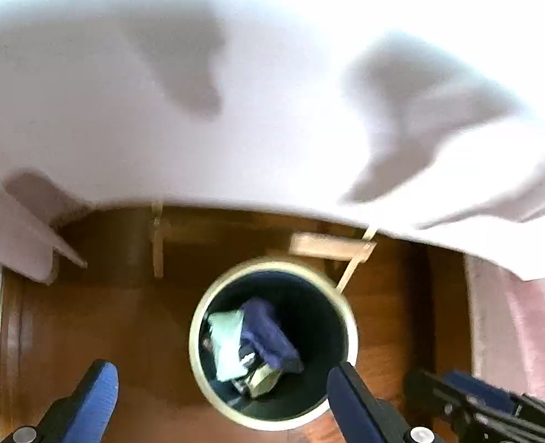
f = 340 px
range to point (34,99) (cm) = 11.8
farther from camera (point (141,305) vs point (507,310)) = point (141,305)
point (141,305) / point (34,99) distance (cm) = 56.8
